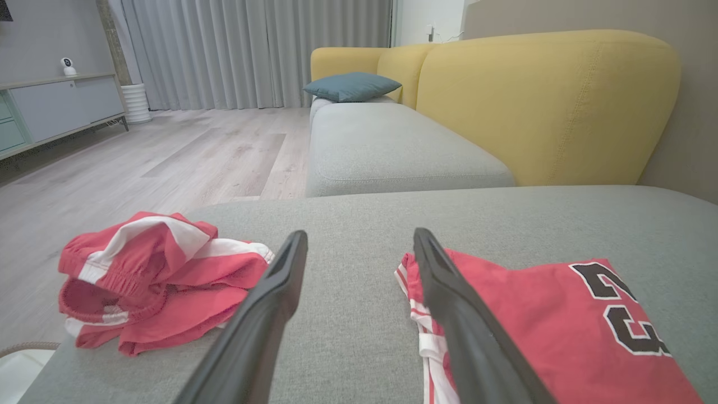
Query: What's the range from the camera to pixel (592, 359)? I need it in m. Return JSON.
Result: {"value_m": 0.195}
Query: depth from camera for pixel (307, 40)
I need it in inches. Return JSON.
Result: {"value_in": 127.7}
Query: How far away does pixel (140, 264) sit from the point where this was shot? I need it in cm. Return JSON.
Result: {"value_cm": 21.9}
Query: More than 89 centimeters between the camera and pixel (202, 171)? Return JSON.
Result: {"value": true}
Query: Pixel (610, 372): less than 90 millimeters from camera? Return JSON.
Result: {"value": false}
